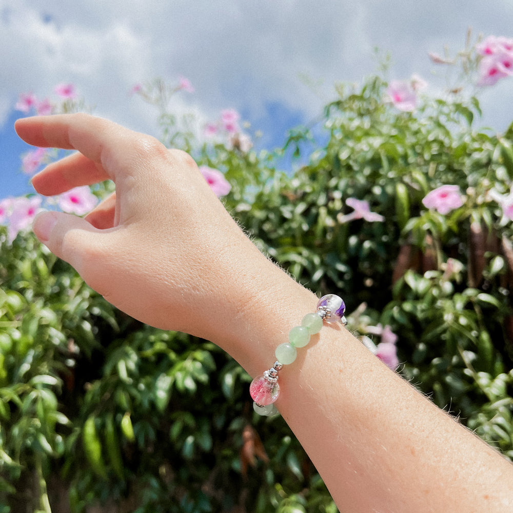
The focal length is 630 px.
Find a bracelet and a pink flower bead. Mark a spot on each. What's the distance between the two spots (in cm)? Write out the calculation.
Bracelet: at (289, 351), depth ≈ 27.8 cm
Pink flower bead: at (263, 391), depth ≈ 28.5 cm
Offset in the image plane ≈ 2.2 cm
Depth offset = 28.5 - 27.8 = 0.7 cm
Total distance = √(offset in the image plane² + depth offset²) = √(2.2² + 0.7²) = 2.3 cm
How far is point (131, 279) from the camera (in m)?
0.328
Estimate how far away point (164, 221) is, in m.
0.332
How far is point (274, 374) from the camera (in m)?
0.283
